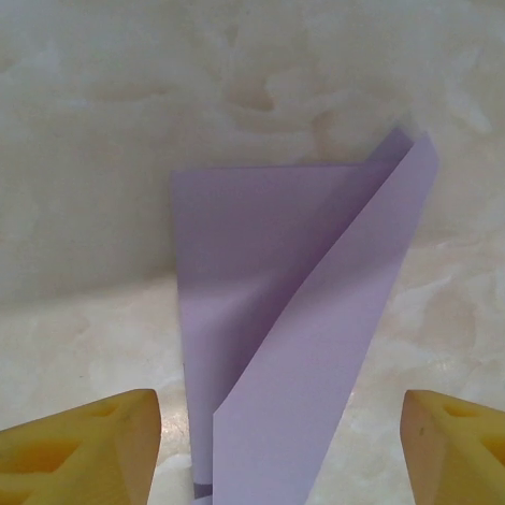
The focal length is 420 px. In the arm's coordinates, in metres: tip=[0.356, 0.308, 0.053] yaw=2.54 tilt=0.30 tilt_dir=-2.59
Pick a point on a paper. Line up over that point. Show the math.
Paper: pixel (292, 251)
Spot straight below the gripper: (266, 348)
Error right in the picture ≈ 0.010 m
Error up in the picture ≈ 0.028 m
Picture right, in the arm's axes = (cos(yaw), sin(yaw)) = (cos(2.54), sin(2.54)) = (-0.824, 0.566)
Picture up, in the arm's axes = (-sin(yaw), cos(yaw)) = (-0.566, -0.824)
Move = error right × picture right + error up × picture up = 0.010 × (-0.824, 0.566) + 0.028 × (-0.566, -0.824) = (-0.024, -0.017) m
New position = tip + move = (0.356, 0.308) + (-0.024, -0.017) = (0.332, 0.291) m
Length of the move = √((-0.024)² + (-0.017)²) = 0.029 m
Lined up to begin with (within 0.02 m)? 0.029 ≥ 0.02, so no
